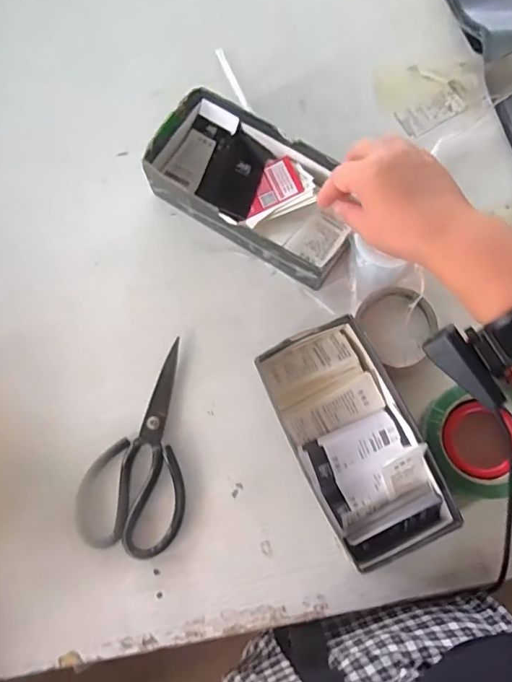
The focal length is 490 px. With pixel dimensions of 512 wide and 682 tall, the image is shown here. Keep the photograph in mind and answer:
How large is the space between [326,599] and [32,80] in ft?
2.300

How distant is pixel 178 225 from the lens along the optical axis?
55.7 centimetres

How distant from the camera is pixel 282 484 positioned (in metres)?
0.481

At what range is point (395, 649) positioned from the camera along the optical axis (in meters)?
0.385

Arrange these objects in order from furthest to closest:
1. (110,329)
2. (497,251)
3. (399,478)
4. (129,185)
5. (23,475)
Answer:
(129,185) > (110,329) > (23,475) > (399,478) > (497,251)

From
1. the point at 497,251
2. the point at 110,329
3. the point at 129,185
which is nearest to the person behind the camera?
the point at 497,251

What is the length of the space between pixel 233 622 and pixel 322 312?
315 millimetres

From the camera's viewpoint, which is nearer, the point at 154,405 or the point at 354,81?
the point at 154,405

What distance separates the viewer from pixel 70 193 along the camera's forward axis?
608mm

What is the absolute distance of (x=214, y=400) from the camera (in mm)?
499

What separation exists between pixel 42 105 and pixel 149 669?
1.585 meters

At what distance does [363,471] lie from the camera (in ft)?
1.483

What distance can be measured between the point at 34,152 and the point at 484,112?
54.1cm

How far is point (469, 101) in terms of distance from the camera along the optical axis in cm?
58.5

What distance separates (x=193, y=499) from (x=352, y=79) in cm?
51.0

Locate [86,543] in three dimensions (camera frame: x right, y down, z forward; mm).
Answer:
(-163, 195, 458)

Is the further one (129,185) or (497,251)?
(129,185)

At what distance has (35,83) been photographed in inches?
25.40

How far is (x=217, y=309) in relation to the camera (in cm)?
51.4

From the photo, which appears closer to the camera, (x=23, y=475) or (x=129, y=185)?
(x=23, y=475)

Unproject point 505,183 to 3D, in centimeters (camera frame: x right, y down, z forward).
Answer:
(27.7, -17.3, 55.8)

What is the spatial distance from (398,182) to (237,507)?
1.061ft

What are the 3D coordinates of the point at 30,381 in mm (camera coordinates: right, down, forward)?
(-234, 43, 508)
